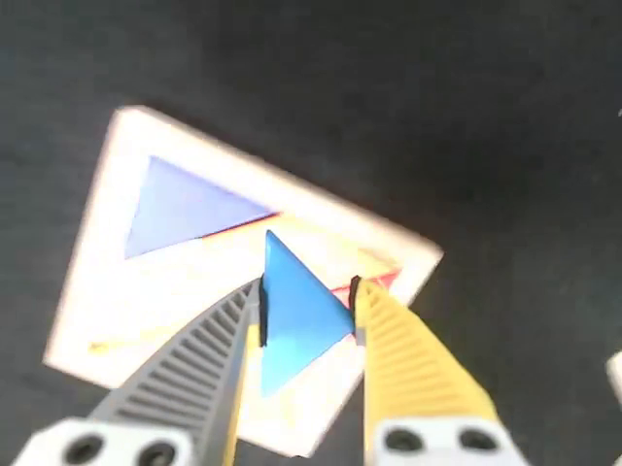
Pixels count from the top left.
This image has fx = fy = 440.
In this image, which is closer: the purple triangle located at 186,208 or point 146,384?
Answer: point 146,384
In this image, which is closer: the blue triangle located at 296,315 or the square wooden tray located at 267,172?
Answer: blue triangle
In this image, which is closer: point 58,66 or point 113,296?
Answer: point 58,66
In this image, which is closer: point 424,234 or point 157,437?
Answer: point 157,437
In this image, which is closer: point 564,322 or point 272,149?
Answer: point 272,149
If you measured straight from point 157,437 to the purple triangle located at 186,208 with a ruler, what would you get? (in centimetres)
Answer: 9.6
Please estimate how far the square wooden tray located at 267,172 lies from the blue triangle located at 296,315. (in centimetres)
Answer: 5.5
